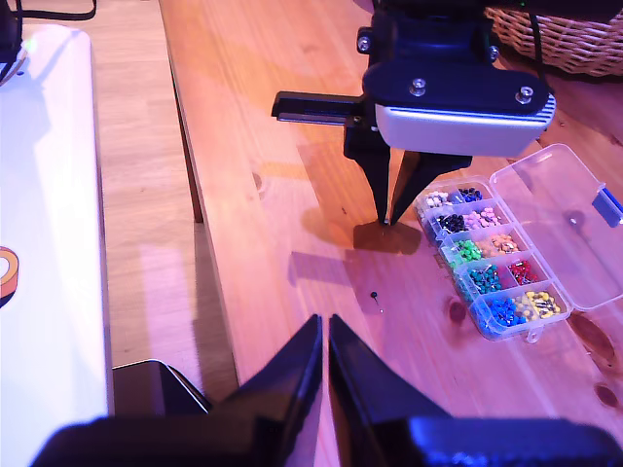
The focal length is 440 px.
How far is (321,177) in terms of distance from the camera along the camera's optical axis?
359mm

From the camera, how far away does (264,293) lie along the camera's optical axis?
28.9 centimetres

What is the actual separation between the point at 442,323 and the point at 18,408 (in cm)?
24.5

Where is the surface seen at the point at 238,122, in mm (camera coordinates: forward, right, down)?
(386, -69, -100)

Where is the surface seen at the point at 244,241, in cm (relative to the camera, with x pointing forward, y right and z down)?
(31.1, -5.2, 0.4)

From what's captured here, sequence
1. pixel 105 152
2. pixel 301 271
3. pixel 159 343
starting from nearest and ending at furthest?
pixel 301 271, pixel 159 343, pixel 105 152

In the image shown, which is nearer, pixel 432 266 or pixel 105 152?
pixel 432 266

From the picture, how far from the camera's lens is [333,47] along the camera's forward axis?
0.48m

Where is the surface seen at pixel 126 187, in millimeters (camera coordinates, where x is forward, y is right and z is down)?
(1253, -544, -138)

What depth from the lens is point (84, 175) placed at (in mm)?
316

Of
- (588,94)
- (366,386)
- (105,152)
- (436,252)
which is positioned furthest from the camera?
(105,152)

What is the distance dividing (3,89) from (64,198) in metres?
0.14

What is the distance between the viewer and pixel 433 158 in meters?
0.27

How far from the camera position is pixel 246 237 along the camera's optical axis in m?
0.31

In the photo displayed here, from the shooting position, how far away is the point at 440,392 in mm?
264

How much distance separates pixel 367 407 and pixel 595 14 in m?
0.21

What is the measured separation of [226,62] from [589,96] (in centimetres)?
39.0

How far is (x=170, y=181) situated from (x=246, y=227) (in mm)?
1053

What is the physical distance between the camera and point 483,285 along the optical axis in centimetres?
30.5

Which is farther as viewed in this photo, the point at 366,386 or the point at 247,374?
the point at 247,374

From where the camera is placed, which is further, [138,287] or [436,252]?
[138,287]

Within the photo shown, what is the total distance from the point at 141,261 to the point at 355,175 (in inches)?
35.35

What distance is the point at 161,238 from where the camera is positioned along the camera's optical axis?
1165 mm
